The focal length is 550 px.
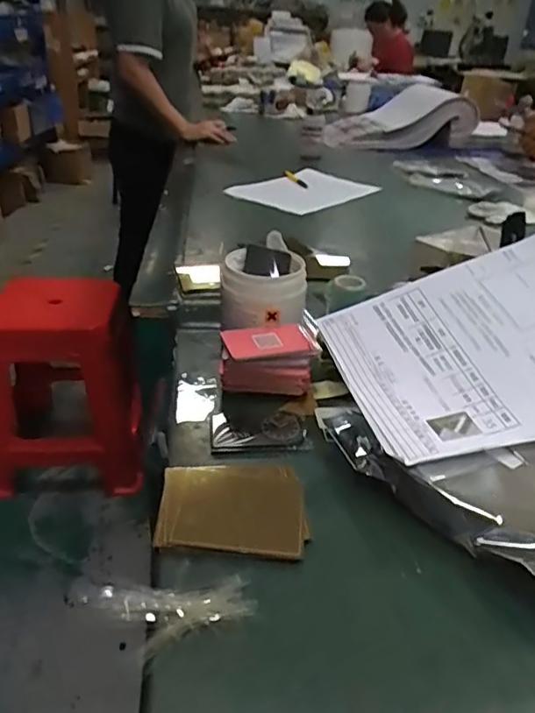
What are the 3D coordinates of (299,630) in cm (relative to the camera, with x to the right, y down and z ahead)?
(2.0, 17.3, 35.0)

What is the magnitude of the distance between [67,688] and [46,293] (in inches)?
33.33

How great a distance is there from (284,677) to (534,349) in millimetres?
354

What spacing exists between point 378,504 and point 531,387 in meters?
0.172

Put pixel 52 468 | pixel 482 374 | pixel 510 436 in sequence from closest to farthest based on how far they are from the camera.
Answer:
pixel 510 436 → pixel 482 374 → pixel 52 468

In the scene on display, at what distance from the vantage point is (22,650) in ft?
3.490

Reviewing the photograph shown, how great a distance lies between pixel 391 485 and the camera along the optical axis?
44.5 centimetres

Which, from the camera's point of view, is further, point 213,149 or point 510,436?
point 213,149

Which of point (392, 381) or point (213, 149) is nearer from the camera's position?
point (392, 381)

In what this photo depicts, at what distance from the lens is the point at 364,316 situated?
56.6cm

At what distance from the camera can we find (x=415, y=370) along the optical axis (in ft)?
1.687

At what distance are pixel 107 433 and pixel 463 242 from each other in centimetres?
92.8

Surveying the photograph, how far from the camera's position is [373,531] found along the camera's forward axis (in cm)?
42.1

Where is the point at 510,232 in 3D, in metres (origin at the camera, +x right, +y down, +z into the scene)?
(0.269, -0.138, 0.616)

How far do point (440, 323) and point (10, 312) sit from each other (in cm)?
106.8

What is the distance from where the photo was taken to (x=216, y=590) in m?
0.372

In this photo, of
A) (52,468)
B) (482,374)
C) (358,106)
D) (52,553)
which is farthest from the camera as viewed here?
(358,106)

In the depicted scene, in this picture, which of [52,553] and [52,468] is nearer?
[52,553]

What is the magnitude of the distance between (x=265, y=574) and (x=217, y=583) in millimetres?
34

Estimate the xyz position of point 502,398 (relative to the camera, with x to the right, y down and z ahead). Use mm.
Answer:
(203, 37, 478)

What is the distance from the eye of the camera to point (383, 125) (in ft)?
5.149

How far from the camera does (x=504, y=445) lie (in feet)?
1.459

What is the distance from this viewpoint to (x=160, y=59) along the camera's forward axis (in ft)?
4.732
